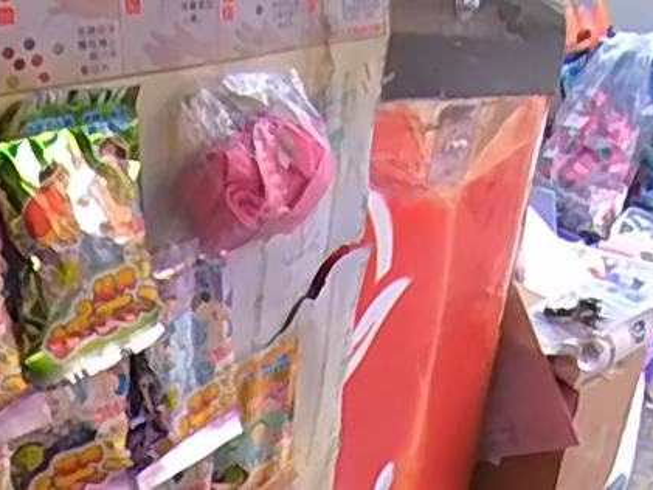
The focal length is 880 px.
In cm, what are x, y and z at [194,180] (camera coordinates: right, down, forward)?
(-5.7, -2.8, 38.2)

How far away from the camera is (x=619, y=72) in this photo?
2.166 m

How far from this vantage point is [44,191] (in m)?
0.328

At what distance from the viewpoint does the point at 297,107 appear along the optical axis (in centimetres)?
40.8

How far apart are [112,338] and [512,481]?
1.890 ft

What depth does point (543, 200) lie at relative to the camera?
2085 mm

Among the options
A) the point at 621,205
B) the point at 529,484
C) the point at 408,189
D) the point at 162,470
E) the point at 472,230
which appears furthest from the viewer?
the point at 621,205

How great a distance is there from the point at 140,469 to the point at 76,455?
1.55 inches

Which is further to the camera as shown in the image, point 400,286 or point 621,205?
point 621,205

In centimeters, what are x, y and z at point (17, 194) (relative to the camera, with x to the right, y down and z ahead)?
(-11.3, -1.8, 32.2)

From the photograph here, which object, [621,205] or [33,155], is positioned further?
[621,205]

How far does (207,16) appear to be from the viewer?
0.380 metres

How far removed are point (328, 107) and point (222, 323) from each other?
0.129m

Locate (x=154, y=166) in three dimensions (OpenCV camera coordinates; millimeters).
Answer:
(-73, -33, 374)

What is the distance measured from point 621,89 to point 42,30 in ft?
6.674

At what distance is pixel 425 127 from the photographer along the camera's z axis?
21.87 inches

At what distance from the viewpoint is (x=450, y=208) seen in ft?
2.036

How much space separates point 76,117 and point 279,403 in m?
0.223

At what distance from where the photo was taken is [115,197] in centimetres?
35.4

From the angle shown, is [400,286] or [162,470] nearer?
[162,470]

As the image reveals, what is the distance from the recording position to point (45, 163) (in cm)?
32.9

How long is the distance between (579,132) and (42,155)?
1972 mm

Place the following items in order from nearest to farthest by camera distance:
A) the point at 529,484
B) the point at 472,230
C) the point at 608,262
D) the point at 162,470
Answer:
the point at 162,470 → the point at 472,230 → the point at 529,484 → the point at 608,262
